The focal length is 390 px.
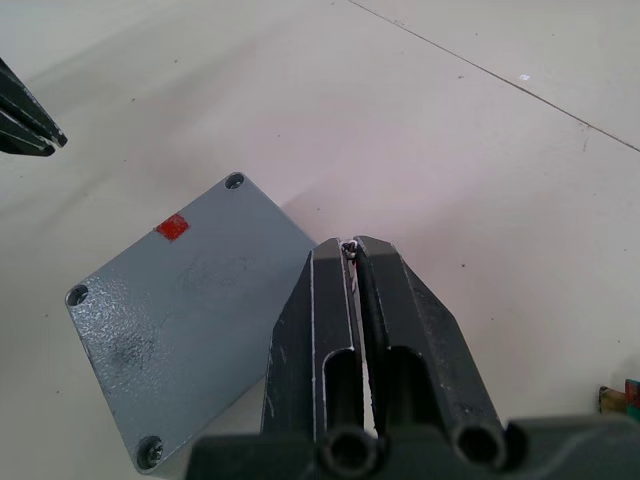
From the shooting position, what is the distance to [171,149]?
0.786 ft

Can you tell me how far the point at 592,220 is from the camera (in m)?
0.165

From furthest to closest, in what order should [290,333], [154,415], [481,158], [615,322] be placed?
[481,158] → [615,322] → [154,415] → [290,333]

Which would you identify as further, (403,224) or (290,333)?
(403,224)

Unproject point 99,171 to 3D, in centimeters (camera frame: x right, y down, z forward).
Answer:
(-13.9, -4.1, 24.1)

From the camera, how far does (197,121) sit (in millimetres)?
250

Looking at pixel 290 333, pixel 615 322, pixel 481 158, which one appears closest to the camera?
pixel 290 333

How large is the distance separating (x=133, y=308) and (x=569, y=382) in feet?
0.474

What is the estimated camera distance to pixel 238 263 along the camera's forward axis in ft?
0.396

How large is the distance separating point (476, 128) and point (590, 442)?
0.614 feet

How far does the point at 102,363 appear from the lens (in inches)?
4.33

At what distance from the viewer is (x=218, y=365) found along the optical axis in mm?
104

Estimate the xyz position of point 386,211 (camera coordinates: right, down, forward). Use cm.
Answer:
(3.0, -1.2, 18.5)

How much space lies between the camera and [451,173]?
7.57 inches

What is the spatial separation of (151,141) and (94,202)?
5.2 cm

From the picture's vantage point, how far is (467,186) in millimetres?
186

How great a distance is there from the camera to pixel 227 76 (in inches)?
10.69

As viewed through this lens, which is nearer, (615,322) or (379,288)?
(379,288)

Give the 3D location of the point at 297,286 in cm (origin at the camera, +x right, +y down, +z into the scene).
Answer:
(-0.6, 1.2, 9.5)

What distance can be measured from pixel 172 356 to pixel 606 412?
0.135m

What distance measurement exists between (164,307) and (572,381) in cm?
13.6

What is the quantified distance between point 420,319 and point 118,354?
8.8 cm
